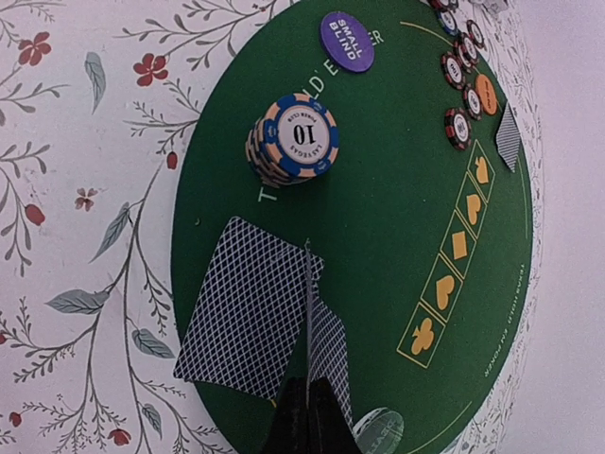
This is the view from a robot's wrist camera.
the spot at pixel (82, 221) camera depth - 119 millimeters
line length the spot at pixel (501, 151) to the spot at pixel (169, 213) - 357 millimeters
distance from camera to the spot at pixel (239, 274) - 158 millimeters
